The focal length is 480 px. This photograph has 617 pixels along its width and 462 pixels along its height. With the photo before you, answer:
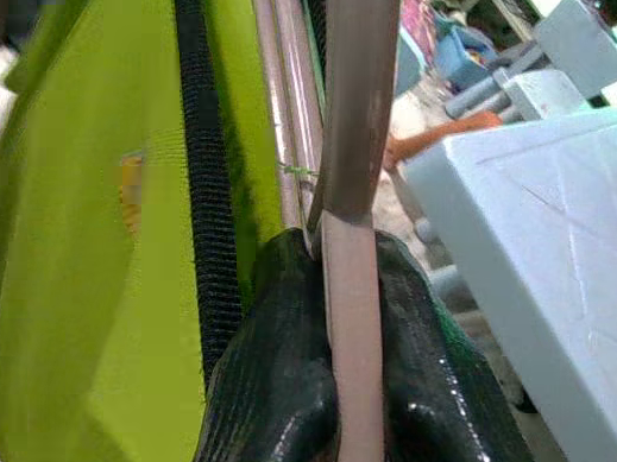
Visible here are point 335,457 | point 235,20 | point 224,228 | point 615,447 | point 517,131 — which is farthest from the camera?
point 517,131

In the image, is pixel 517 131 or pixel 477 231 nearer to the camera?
pixel 477 231

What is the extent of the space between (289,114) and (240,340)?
0.173 feet

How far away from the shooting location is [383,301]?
0.218ft

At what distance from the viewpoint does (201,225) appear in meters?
0.093

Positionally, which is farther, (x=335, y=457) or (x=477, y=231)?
(x=477, y=231)

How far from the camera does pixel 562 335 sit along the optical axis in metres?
0.322

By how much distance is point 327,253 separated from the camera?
66mm

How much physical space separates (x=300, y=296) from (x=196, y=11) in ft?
0.288

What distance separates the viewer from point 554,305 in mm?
333

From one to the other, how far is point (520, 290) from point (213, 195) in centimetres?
28.9

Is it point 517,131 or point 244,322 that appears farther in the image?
point 517,131

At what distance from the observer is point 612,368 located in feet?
1.106

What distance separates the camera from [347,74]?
0.060m

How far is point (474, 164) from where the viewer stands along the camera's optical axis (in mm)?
367

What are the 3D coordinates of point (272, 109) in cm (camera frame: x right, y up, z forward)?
(-0.8, 2.5, 10.0)

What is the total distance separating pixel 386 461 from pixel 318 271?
0.027 m

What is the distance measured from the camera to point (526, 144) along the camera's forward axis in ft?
1.460

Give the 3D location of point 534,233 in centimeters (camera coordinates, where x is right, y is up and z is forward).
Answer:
(17.0, -0.2, 36.6)

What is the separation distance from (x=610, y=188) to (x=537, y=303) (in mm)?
284

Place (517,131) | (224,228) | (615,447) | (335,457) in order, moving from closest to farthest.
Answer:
1. (335,457)
2. (224,228)
3. (615,447)
4. (517,131)

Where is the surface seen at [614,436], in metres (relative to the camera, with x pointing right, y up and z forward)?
(0.187, -0.126, 0.303)

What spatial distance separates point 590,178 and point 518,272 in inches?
9.58
